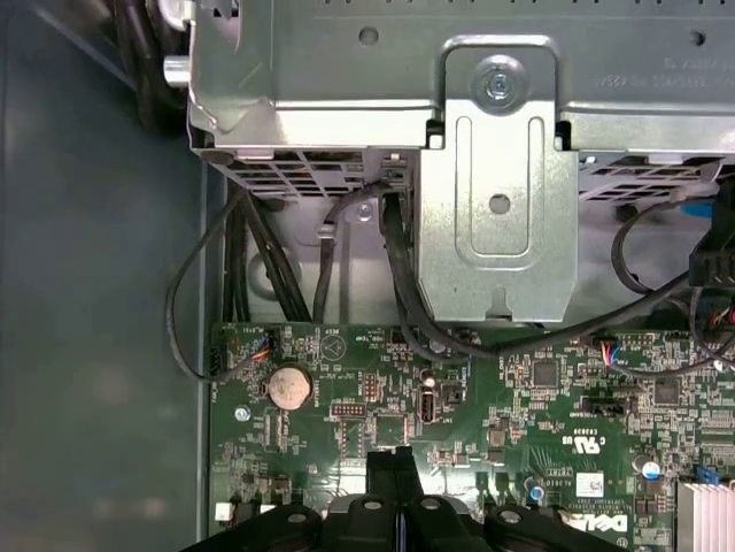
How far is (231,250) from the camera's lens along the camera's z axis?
237mm

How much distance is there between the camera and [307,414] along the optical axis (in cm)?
22.1

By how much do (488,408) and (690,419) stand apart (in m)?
0.097

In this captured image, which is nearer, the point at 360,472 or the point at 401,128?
the point at 401,128

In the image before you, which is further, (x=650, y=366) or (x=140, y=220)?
(x=650, y=366)

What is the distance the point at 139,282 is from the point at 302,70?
0.093 metres

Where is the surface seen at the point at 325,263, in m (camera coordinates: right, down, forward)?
(-0.020, -0.009, 0.236)

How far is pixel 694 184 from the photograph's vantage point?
0.600ft

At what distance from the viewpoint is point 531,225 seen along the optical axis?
13.8cm

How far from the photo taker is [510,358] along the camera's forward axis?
21.9cm

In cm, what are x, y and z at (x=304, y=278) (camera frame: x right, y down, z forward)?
(-3.1, -0.1, 23.9)

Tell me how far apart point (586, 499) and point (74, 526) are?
0.696 ft

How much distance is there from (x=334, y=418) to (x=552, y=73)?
6.70 inches

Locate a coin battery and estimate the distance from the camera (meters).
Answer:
[289, 388], 0.216 meters

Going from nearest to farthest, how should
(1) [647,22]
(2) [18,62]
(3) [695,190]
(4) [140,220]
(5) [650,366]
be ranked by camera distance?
1. (2) [18,62]
2. (1) [647,22]
3. (4) [140,220]
4. (3) [695,190]
5. (5) [650,366]

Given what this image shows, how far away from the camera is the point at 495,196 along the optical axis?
0.455 ft

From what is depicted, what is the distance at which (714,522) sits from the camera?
0.676 ft

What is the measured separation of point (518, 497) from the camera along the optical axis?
21.8 cm

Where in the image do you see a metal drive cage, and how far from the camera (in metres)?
(493,196), 0.138 metres
